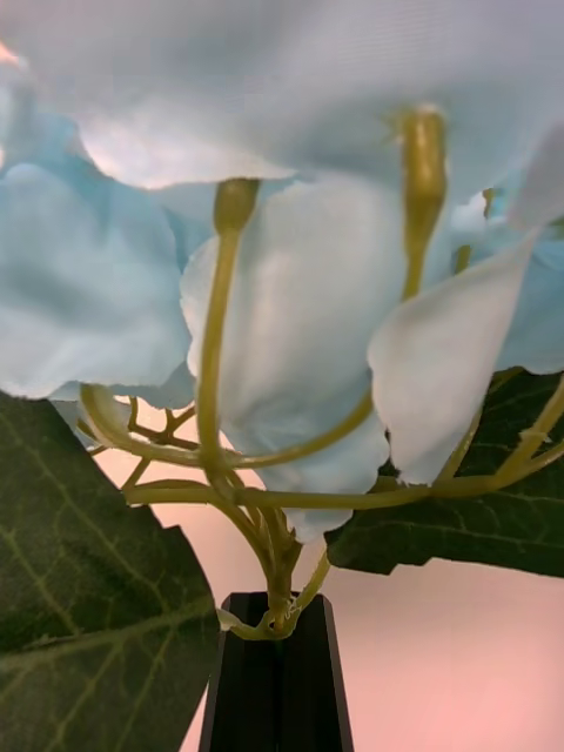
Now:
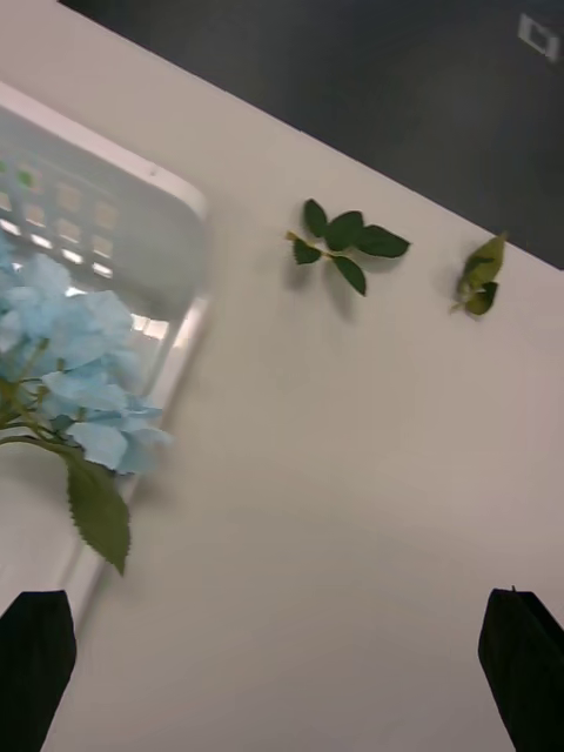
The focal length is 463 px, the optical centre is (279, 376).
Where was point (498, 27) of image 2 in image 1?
out of view
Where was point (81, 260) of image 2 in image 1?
out of view
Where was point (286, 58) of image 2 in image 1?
out of view
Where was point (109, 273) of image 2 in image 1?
out of view
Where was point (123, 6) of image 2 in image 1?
out of view
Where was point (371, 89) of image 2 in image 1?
out of view
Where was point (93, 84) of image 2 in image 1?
out of view
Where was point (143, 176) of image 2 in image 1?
out of view
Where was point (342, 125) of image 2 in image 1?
out of view
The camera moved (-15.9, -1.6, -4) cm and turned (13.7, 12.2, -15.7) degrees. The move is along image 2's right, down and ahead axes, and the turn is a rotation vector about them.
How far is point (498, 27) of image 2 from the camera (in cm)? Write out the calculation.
Same point in image 1: out of view, so can't triangulate
Depth ~ 185.8 cm
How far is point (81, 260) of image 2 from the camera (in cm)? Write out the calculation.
Same point in image 1: out of view, so can't triangulate
Depth ~ 35.4 cm
